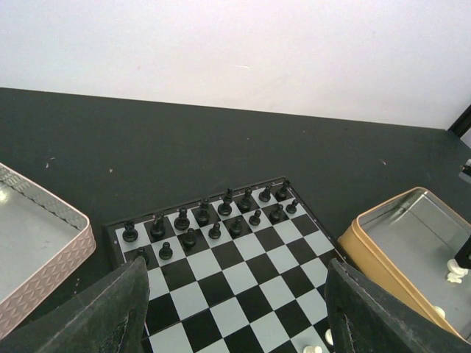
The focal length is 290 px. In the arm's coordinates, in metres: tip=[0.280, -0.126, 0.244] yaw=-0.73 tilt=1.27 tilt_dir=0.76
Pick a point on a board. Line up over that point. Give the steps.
Board: pixel (244, 293)
Spot straight below the gripper: below the image
Error right in the image ~ 0.056 m
Error up in the image ~ 0.097 m
Image right, in the arm's axes = (cos(yaw), sin(yaw)) = (cos(-0.73), sin(-0.73)) = (0.745, -0.667)
Image up, in the arm's axes = (-sin(yaw), cos(yaw)) = (0.667, 0.745)
Move = error right * image right + error up * image up = 0.056 * (0.745, -0.667) + 0.097 * (0.667, 0.745) = (0.106, 0.035) m
New position = tip + move = (0.280, -0.126) + (0.106, 0.035) = (0.386, -0.091) m
Distance to move = sqrt(0.106**2 + 0.035**2) = 0.112 m
Lined up already (within 0.02 m)? 0.112 >= 0.02, so no
